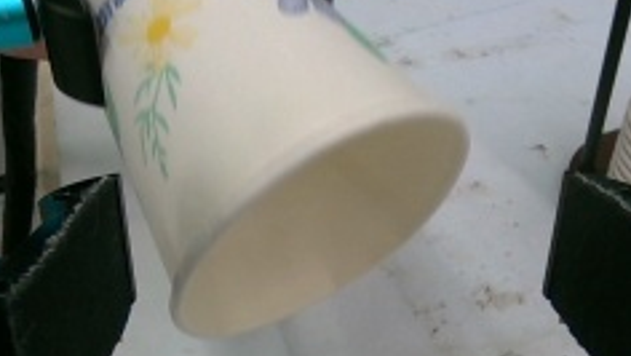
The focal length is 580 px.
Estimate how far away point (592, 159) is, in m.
0.282
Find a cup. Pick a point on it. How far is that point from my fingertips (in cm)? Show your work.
Where the fingertips would meet: pixel (339, 274), depth ~ 11.2 cm
Cup: pixel (263, 108), depth ~ 9.5 cm
Ahead = object depth - fingertip depth = 9.5 - 11.2 = -1.7 cm
Right of the fingertips ~ -1.4 cm
Down from the fingertips ~ -2.8 cm
Straight-line distance = sqrt(ahead**2 + right**2 + down**2) = sqrt((-1.7)**2 + (-1.4)**2 + (-2.8)**2) = 3.6 cm
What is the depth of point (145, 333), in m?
0.254
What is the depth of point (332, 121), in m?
0.091
